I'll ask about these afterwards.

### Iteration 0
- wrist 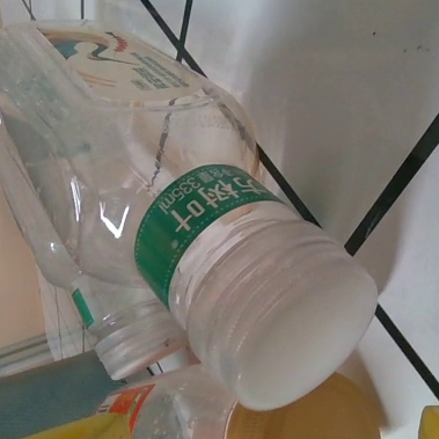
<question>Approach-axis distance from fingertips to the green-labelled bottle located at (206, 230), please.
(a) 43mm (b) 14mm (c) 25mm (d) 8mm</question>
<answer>(c)</answer>
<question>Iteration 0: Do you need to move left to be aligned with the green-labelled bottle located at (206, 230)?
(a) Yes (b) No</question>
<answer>(a)</answer>

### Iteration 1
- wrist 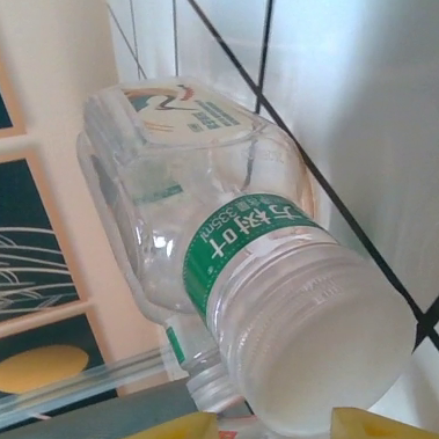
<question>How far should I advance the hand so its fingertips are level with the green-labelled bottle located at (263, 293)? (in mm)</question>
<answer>14mm.</answer>
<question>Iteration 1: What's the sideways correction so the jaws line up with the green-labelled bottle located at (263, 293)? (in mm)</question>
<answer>2mm left.</answer>

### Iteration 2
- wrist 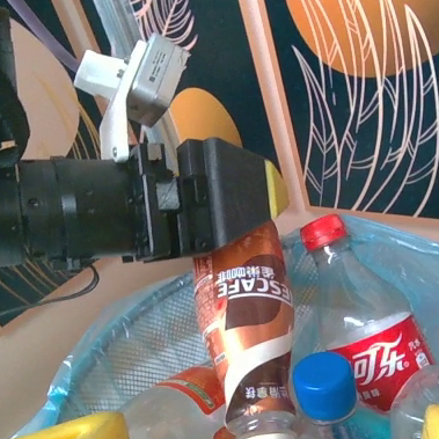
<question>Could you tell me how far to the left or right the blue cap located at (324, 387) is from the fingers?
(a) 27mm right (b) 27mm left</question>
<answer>(a)</answer>
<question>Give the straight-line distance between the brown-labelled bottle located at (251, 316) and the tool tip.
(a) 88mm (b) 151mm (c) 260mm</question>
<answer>(b)</answer>

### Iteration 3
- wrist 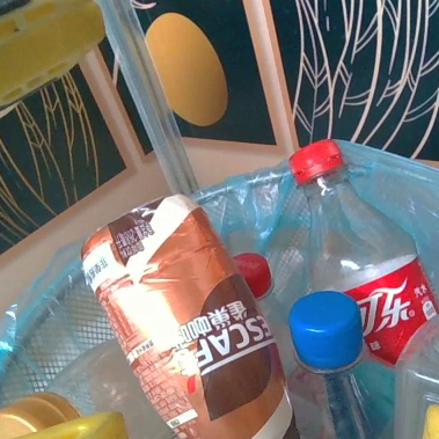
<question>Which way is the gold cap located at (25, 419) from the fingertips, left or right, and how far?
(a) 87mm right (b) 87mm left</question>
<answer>(b)</answer>
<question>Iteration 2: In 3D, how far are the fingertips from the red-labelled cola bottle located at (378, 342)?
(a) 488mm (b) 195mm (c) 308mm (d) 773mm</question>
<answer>(b)</answer>
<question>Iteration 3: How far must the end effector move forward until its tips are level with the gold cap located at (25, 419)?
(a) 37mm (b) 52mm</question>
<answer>(b)</answer>
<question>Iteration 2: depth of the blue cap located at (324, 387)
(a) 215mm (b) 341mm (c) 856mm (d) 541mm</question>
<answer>(a)</answer>
